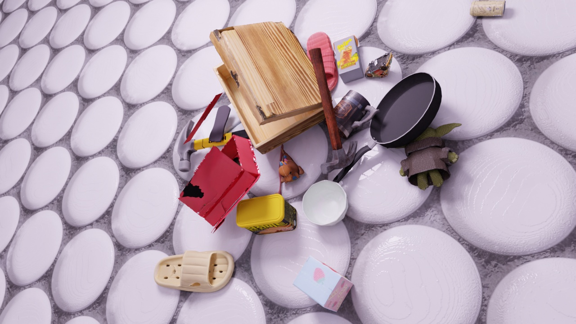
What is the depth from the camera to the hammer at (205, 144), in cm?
126.1
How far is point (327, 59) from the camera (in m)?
1.210
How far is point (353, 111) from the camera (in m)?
1.054
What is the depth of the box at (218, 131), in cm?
129.1
